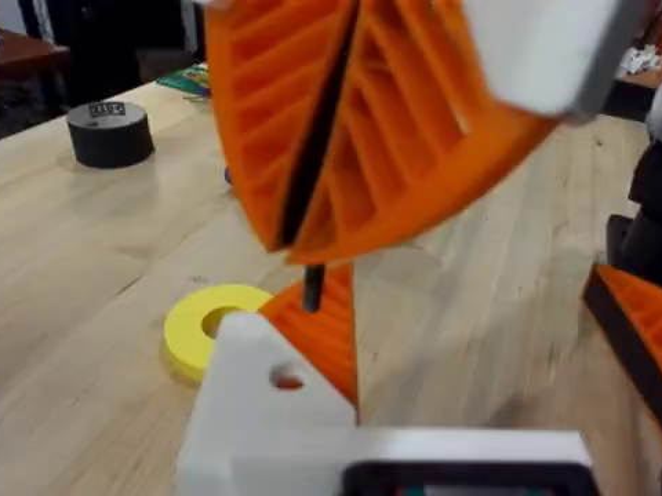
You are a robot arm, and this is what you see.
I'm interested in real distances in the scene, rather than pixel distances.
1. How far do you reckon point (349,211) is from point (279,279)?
~33.0 centimetres
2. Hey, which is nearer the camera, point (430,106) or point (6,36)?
Point (430,106) sits closer.
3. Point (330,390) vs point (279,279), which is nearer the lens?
Point (330,390) is the nearer one.
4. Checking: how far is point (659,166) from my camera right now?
Approximately 37.8 centimetres.
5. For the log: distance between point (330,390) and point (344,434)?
Best guess: 2.0 centimetres.
